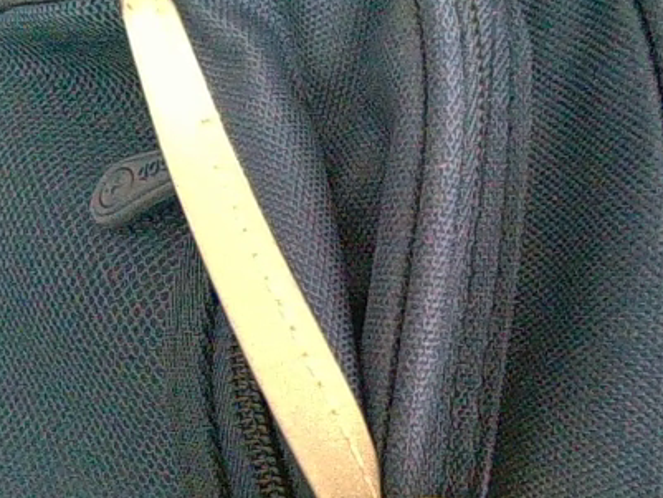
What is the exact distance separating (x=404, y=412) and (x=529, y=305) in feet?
0.086

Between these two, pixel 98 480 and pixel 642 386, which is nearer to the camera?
pixel 642 386

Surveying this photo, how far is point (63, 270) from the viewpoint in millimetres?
115

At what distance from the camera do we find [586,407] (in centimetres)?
8.2

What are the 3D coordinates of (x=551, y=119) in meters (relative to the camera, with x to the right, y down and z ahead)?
(0.033, -0.019, 0.096)

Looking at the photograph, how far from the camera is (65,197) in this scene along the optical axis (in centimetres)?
11.8

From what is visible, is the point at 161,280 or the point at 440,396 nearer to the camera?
the point at 440,396

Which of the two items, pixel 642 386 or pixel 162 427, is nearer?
pixel 642 386

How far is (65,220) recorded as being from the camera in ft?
0.382

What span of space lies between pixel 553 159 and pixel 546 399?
0.035 meters

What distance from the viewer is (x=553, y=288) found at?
8.9 cm

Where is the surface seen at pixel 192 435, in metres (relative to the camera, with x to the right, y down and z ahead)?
(-0.021, 0.029, 0.100)

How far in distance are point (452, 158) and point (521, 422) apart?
37 mm

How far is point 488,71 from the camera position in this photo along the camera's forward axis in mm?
90

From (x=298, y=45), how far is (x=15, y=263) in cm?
6.4

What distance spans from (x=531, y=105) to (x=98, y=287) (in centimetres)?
7.5

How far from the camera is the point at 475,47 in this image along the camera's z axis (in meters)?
0.089

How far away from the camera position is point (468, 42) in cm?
8.8

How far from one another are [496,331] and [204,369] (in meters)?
0.044

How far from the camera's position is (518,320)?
0.091 metres

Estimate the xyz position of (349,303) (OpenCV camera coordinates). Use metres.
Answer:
(0.003, 0.008, 0.090)
